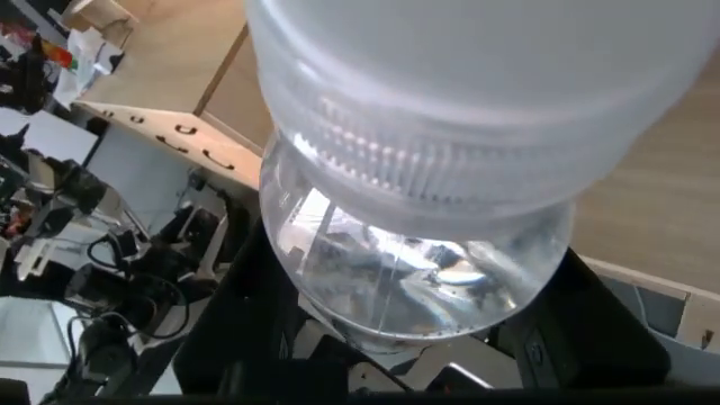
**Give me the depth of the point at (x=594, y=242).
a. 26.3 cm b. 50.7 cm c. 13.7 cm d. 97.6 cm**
b

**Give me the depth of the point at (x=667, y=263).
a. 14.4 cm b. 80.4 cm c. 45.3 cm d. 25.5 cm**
c

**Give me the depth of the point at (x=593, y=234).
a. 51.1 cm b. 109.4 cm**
a

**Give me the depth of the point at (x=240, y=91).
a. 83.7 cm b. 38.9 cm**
a

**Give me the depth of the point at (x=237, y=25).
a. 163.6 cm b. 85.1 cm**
b

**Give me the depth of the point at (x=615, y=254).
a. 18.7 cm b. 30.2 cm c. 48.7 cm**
c

